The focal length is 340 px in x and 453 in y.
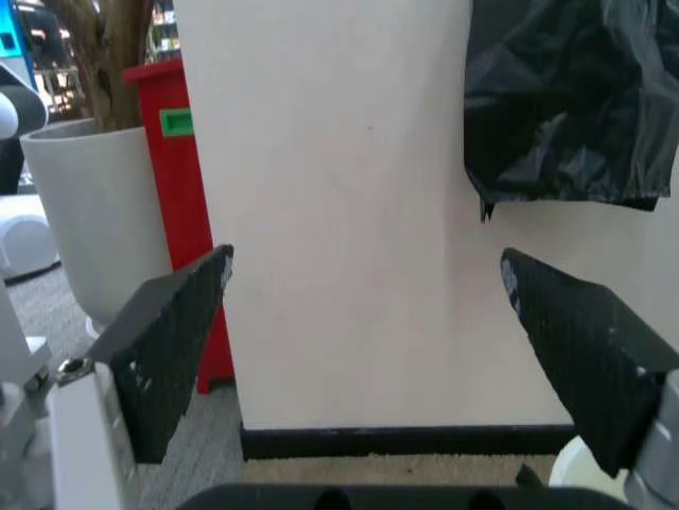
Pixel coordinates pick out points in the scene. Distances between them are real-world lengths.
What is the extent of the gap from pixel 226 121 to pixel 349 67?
0.20m

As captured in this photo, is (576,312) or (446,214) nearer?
(576,312)

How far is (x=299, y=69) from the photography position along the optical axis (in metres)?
0.51

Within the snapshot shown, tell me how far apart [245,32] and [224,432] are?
618 millimetres

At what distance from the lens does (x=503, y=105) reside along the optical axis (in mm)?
379

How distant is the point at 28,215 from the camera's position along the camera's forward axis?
1.49 meters

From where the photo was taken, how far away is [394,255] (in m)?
0.58

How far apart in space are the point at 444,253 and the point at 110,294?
30.43 inches

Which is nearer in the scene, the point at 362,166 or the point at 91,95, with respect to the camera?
the point at 362,166

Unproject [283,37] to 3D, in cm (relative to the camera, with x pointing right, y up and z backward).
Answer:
(-7.7, 23.5, -49.5)

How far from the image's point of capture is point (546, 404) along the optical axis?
2.118ft

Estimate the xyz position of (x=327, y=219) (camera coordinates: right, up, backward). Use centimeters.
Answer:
(-1.6, 4.5, -56.9)

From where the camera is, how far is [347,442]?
27.37 inches

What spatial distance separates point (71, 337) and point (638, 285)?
1.47 meters

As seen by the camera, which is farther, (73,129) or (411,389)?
(73,129)

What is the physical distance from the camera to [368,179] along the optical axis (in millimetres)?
545

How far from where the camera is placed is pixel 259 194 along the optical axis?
566mm

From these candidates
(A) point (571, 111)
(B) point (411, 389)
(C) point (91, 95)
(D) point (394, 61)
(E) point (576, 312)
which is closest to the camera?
(E) point (576, 312)

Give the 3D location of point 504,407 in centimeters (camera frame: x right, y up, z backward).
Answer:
(31.9, -21.6, -65.4)

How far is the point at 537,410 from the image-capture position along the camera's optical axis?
2.139ft

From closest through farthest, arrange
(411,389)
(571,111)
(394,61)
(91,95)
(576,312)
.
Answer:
(576,312)
(571,111)
(394,61)
(411,389)
(91,95)

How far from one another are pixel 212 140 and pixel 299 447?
475 millimetres

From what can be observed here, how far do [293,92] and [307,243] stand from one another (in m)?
0.18
